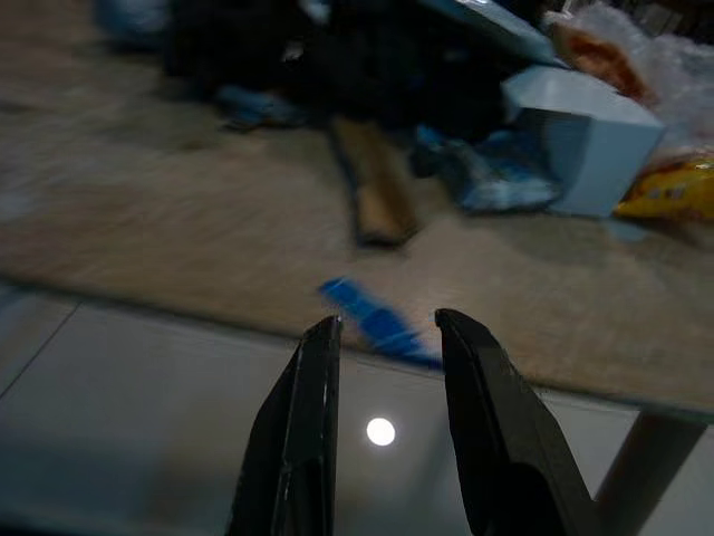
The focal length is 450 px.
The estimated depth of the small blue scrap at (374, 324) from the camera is 20.1 centimetres.
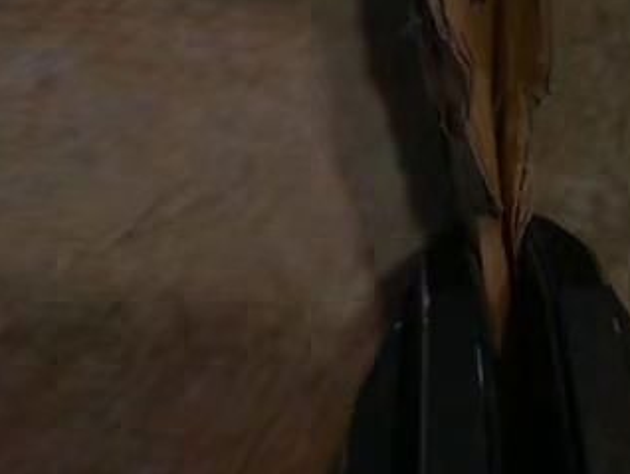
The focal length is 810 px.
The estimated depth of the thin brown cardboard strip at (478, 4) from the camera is 10.7 centimetres.
